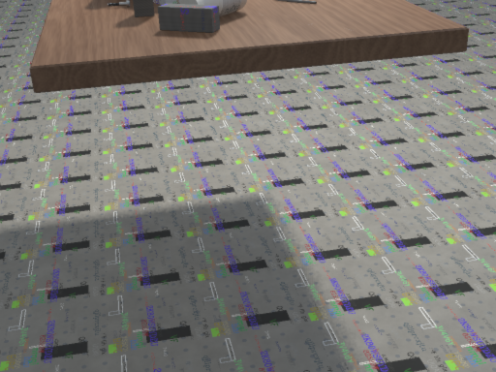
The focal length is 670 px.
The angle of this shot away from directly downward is 64 degrees.
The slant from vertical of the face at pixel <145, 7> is 0 degrees.
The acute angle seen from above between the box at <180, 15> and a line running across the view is 22 degrees.
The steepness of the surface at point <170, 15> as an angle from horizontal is 90 degrees.
